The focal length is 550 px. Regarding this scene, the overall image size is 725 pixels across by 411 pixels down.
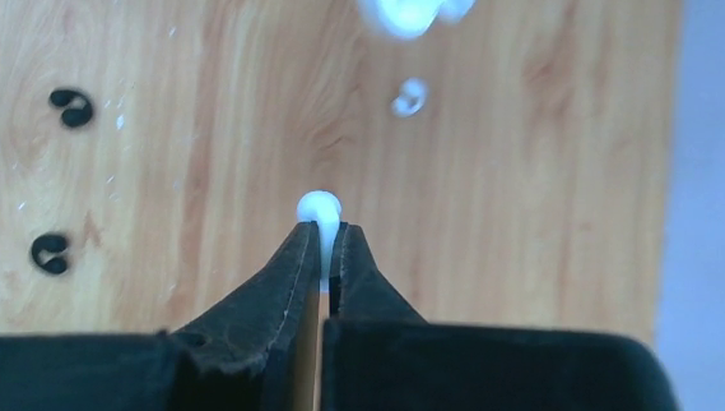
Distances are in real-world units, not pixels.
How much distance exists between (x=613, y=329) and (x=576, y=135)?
0.598 ft

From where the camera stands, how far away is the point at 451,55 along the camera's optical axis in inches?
17.44

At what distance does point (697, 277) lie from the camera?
1.654 ft

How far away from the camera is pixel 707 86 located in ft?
1.67

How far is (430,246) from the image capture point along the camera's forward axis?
1.454ft

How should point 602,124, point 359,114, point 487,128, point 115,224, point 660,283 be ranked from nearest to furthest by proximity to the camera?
point 115,224 → point 359,114 → point 487,128 → point 602,124 → point 660,283

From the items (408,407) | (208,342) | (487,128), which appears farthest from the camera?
(487,128)

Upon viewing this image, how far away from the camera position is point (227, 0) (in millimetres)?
374

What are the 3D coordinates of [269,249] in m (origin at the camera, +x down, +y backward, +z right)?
(0.031, -0.395, -0.067)

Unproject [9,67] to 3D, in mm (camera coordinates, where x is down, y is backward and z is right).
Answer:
(-86, -327, -220)

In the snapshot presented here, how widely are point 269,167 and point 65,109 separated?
13.8cm

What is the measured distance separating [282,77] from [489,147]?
0.18 metres

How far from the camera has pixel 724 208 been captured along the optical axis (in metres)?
0.49

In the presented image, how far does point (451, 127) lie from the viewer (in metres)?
0.45

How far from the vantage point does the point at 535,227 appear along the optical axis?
481 mm

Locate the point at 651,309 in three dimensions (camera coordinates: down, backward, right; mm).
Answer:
(98, -534, 275)

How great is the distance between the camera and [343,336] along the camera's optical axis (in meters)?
0.04

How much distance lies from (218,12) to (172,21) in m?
0.03

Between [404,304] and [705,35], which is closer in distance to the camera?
[404,304]

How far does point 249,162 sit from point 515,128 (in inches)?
9.04

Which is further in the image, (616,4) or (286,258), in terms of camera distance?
(616,4)

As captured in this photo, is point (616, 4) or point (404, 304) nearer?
point (404, 304)

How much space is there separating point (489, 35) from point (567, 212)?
0.17 m
